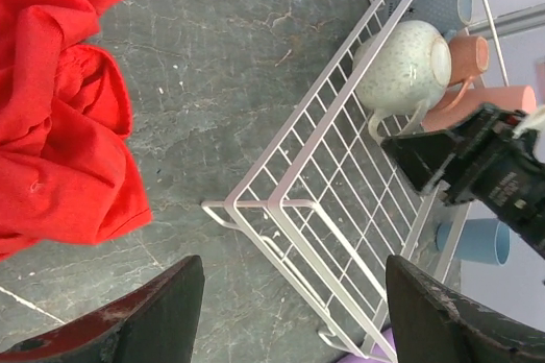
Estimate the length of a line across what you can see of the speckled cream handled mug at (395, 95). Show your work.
Physical span ≈ 13.7 cm
Edges: (370, 133), (438, 32)
Span in the image = √((438 − 370)² + (133 − 32)²) = 122 px
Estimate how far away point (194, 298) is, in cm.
13.5
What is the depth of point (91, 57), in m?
0.281
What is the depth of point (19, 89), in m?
0.224
